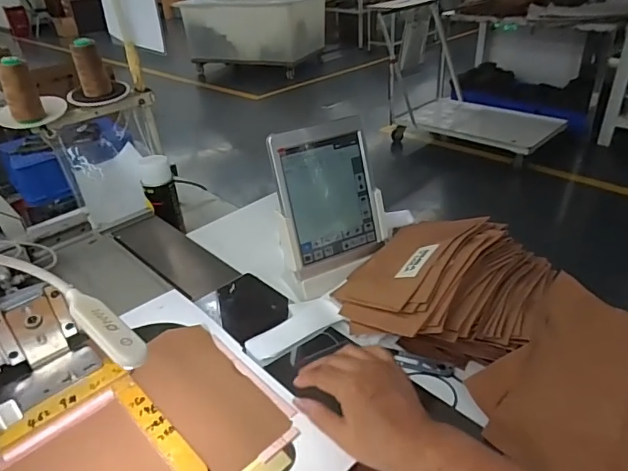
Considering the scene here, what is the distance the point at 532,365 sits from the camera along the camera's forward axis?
1.779 ft

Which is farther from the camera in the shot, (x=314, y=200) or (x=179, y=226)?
(x=179, y=226)

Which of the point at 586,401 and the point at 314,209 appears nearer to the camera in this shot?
the point at 586,401

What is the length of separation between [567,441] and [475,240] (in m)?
0.233

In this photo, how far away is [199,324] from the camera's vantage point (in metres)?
0.635

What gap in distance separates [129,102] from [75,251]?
386mm

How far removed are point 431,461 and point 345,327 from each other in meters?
0.270

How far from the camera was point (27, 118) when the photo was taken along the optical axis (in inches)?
34.49

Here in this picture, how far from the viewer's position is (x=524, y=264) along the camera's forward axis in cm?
62.4

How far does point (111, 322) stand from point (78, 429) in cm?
19.6

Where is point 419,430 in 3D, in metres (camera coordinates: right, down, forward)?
(0.088, 0.162, 0.394)

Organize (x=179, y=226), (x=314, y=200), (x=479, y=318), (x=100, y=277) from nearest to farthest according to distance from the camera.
1. (x=479, y=318)
2. (x=314, y=200)
3. (x=100, y=277)
4. (x=179, y=226)

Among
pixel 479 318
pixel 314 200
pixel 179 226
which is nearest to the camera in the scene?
pixel 479 318

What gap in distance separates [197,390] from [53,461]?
0.154 m

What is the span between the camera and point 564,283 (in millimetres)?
643

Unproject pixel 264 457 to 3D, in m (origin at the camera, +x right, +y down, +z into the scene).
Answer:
(-0.050, 0.222, 0.474)

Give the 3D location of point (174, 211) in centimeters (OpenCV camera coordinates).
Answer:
(-28.7, -5.0, 97.7)

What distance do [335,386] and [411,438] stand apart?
0.252ft

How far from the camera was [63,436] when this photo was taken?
500 millimetres

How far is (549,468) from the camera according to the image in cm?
45.6

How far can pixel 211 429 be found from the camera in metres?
0.501

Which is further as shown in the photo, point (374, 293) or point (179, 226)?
point (179, 226)

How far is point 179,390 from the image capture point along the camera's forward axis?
0.546 m
